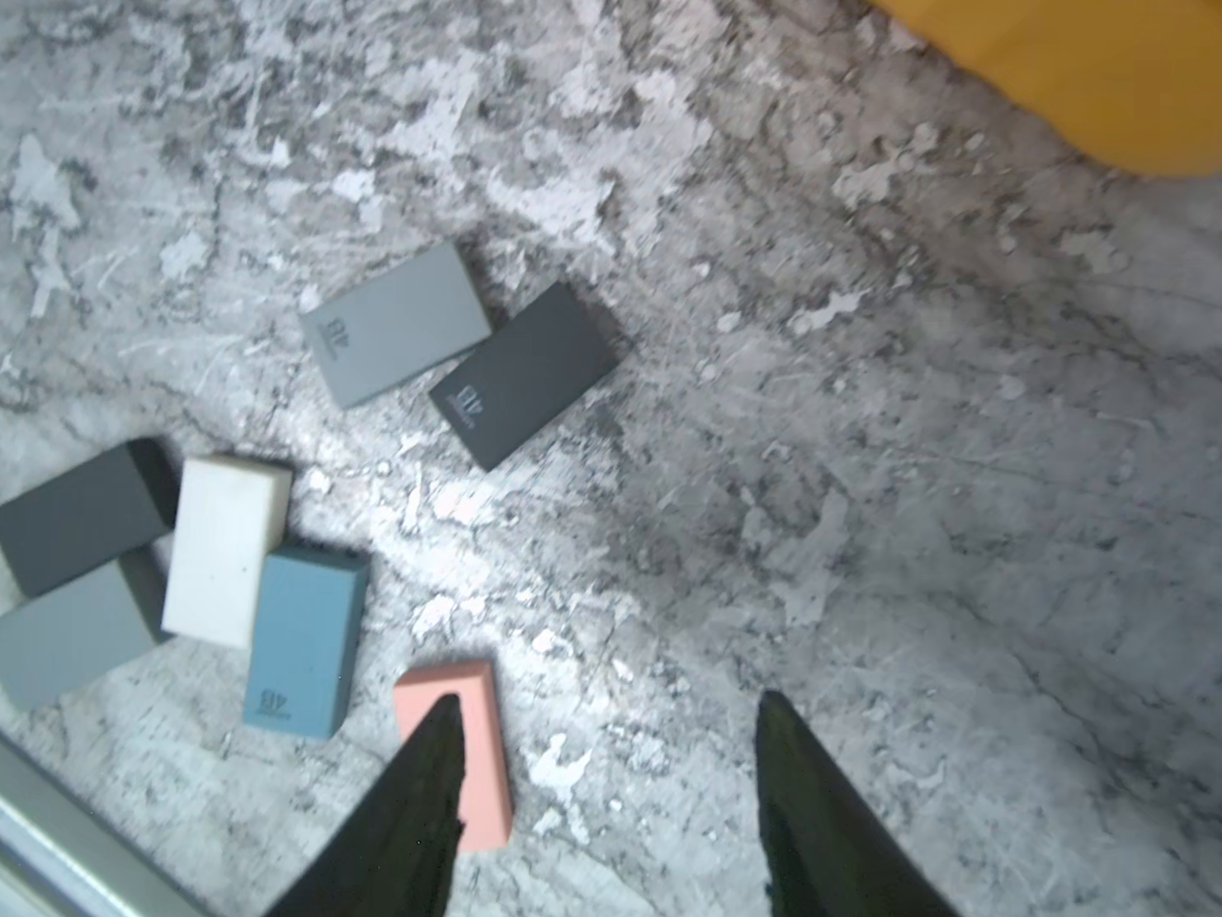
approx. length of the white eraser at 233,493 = 0.047 m
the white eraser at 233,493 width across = 0.025 m
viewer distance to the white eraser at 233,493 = 0.147 m
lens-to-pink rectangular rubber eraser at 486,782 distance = 0.148 m
